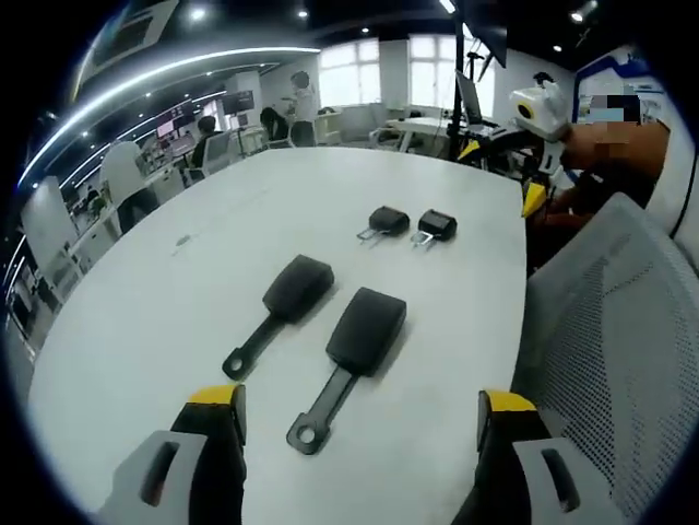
Give me the depth of the spot at pixel (225, 149). (in cm) No need to be exact. Just the number.
Answer: 177
Report the depth value at the spot at pixel (235, 316). (in cm) No need to be exact. Just the number.
Answer: 23
Who's closer to the camera, the spot at pixel (329, 304) or the spot at pixel (441, 349)?
Answer: spot at pixel (441, 349)
Tell me which of the spot at pixel (301, 419) and the spot at pixel (439, 301) is more distant from the lens.
Answer: spot at pixel (439, 301)
Would the spot at pixel (198, 327) be more than 49 centimeters from the camera in this shot? Answer yes or no.
Answer: No
What distance separates the spot at pixel (441, 349) from the spot at pixel (301, 419) in cm? No need to be exact. Just the number.
Answer: 13
